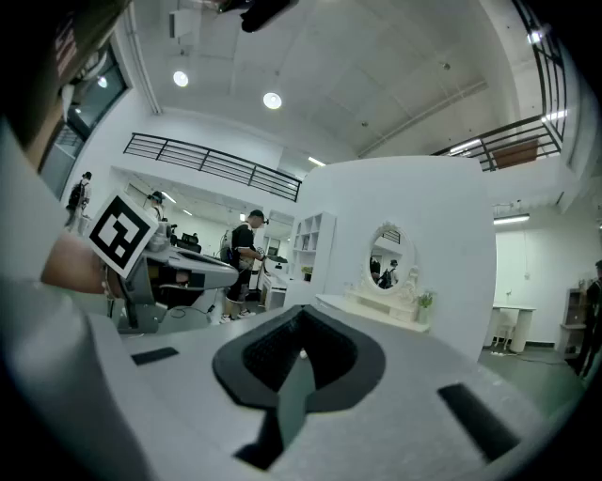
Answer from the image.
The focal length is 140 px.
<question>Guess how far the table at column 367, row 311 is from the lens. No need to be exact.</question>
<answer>It's 101 centimeters away.</answer>
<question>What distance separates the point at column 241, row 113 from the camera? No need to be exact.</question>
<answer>It's roughly 359 centimeters from the lens.</answer>
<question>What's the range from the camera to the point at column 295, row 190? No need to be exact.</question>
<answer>The depth is 443 centimeters.</answer>
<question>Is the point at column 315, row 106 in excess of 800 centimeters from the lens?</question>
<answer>No</answer>
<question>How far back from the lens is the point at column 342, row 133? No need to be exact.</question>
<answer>451 centimeters, roughly.</answer>
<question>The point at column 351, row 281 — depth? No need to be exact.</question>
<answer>Roughly 155 centimeters.</answer>
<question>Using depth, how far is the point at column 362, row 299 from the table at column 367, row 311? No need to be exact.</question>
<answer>Close to 25 centimeters.</answer>
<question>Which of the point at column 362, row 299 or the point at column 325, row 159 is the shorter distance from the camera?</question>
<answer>The point at column 362, row 299, by the look of it.</answer>
